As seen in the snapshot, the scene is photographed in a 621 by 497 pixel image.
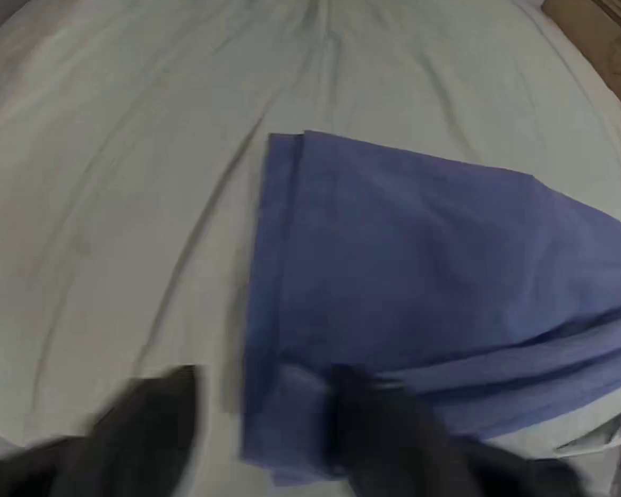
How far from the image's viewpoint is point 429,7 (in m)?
0.330

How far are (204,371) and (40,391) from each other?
0.306 ft

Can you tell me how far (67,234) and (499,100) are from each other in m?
0.385

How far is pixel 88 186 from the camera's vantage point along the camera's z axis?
14.5 cm

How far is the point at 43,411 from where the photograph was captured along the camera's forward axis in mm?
97

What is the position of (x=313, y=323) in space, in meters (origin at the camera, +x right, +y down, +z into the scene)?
(0.002, 0.037, 0.144)

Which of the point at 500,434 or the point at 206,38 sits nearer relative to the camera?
the point at 500,434

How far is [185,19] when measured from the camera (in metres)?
0.224

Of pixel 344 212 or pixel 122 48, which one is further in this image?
pixel 122 48

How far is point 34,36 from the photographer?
0.659 ft

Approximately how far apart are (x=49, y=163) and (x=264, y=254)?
162 mm

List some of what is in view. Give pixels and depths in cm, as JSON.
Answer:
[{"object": "shirt", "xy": [444, 264], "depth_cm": 16.6}]

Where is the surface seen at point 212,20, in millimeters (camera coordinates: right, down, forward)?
(-86, -222, 227)

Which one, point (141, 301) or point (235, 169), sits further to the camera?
point (235, 169)

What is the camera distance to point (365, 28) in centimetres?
25.7

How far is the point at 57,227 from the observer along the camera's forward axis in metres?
0.132

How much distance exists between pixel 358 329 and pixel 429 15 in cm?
41.5

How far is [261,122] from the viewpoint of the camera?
18.1cm
